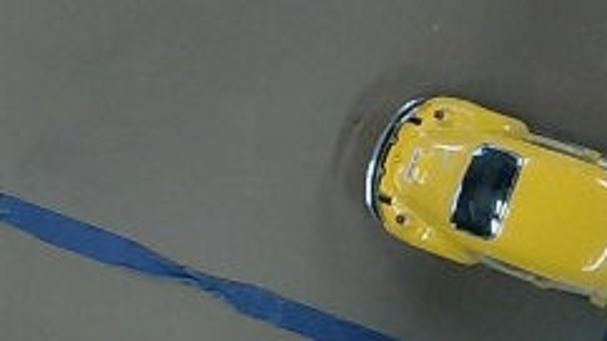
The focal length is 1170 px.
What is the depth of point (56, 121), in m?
0.36
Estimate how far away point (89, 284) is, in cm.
36.8
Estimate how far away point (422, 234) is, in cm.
36.0
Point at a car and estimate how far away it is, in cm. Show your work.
Pixel: (470, 186)
Edge pixels: (524, 276), (571, 146)
Span in pixels = √((571 − 524)² + (276 − 146)²) = 138 px
True span ≈ 4.1 cm
Distance = focal length × true span / span in pixels = 1170 × 4.1 / 138 = 34.8 cm
